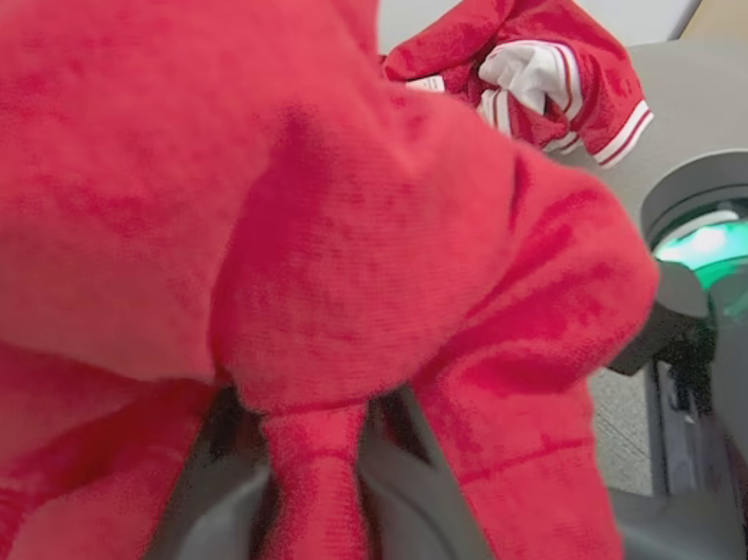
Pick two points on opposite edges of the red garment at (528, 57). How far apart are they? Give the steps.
Real size ≈ 19.0 cm
Edges: (441, 16), (650, 115)
Apparent size = √((650 - 441)² + (115 - 16)²) = 231 px
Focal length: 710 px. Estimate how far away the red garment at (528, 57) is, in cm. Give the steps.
Distance from the camera = focal length · real size / apparent size = 710 · 19.0 / 231 = 58.4 cm
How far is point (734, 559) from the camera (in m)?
0.12
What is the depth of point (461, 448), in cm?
9.7
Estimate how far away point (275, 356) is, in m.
0.08
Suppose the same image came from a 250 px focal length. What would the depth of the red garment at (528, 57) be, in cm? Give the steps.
Distance from the camera = focal length · real size / apparent size = 250 · 19.0 / 231 = 20.6 cm
